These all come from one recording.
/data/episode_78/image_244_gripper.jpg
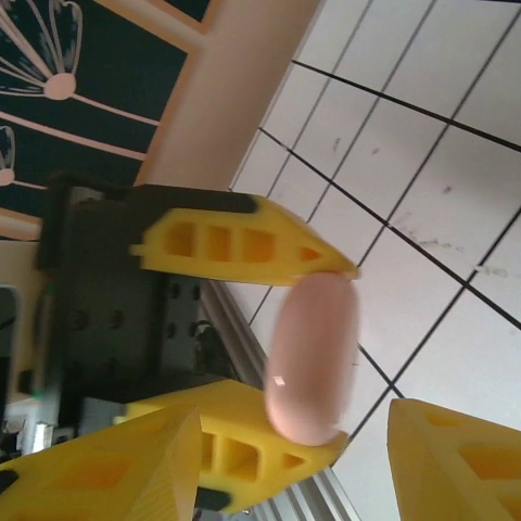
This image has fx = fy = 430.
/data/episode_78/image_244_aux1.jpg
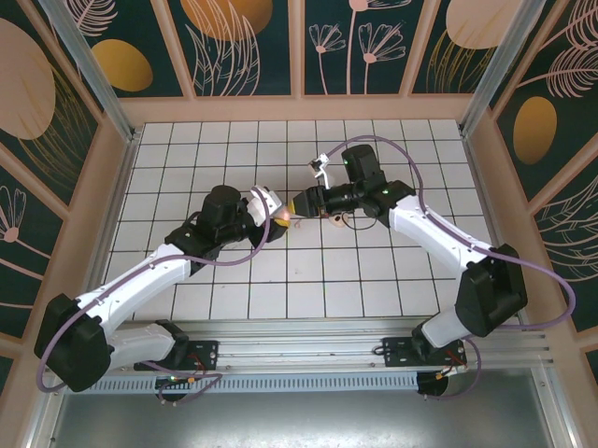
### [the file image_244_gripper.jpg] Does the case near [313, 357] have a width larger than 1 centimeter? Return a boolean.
True

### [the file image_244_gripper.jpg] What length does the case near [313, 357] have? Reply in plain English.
Roughly 4.5 centimeters.

